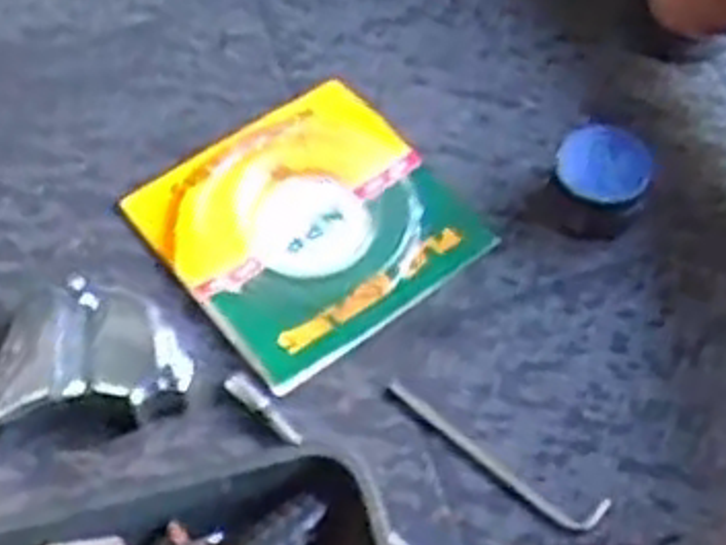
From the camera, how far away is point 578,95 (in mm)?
867

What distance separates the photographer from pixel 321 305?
797 mm

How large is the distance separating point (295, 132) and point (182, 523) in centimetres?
28.8

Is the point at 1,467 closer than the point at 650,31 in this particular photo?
Yes

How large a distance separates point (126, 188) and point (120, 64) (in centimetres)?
10.8

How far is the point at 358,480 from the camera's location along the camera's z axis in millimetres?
690

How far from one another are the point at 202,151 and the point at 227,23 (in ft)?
0.390

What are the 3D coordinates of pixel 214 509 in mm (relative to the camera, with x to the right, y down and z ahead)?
(-81, 130, 688)

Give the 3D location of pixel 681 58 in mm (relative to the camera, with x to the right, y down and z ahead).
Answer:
(230, -154, 889)

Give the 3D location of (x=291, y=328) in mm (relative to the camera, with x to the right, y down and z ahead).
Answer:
(-45, 35, 778)

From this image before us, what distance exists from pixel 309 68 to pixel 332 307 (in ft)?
0.656

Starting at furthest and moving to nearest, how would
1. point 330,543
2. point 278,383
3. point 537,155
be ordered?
point 537,155
point 278,383
point 330,543

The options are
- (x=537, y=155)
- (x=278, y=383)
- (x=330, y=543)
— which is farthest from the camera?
(x=537, y=155)

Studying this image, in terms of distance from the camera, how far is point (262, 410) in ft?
2.439

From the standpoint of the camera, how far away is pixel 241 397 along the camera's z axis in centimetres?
74.9

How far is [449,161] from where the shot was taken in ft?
2.761

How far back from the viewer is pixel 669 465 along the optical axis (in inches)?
28.85

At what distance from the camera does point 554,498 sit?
726 millimetres

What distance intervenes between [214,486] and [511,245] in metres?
0.254

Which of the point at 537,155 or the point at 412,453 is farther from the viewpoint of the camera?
the point at 537,155

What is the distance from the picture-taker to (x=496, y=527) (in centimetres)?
71.7

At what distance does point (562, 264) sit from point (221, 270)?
0.717ft
